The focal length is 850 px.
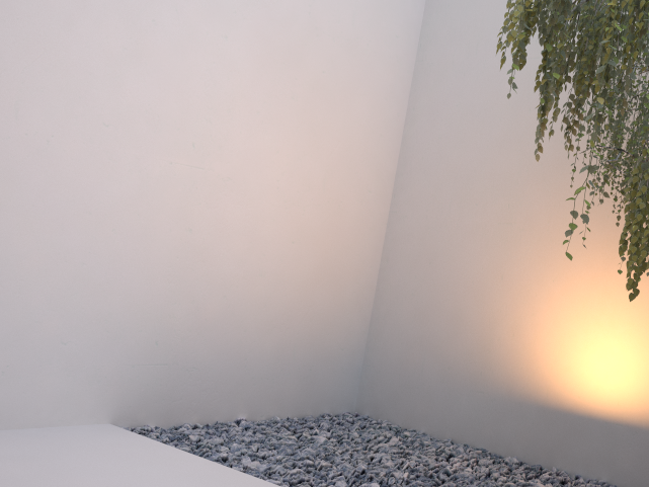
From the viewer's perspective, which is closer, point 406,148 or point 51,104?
point 51,104

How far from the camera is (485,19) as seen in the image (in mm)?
4596

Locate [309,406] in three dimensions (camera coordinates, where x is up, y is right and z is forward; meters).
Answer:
(-0.86, -0.05, 4.64)

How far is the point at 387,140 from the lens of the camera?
15.9ft

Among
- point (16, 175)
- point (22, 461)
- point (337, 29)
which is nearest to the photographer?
point (22, 461)

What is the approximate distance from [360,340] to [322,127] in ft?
4.02

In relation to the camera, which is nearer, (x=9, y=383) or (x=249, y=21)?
(x=9, y=383)

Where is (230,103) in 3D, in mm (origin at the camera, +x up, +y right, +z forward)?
(637, -416, 4094)

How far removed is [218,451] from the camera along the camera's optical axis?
12.0 feet

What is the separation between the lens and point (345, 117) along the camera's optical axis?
4596 mm

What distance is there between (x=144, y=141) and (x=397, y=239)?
1577mm

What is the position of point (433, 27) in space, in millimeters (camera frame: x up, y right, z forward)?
(1230, 601, 4854)

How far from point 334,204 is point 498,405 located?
137cm

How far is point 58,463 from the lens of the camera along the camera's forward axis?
316 centimetres

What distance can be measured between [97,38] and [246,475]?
5.91 feet

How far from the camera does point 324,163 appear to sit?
178 inches

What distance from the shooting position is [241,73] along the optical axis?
4.12m

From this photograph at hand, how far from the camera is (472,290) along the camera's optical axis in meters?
4.42

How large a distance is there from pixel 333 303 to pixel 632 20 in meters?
2.72

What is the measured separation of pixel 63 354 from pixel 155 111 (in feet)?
3.43

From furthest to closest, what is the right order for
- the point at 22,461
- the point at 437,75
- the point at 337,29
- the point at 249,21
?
the point at 437,75 > the point at 337,29 > the point at 249,21 > the point at 22,461

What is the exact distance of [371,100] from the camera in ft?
15.4

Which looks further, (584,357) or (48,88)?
(584,357)
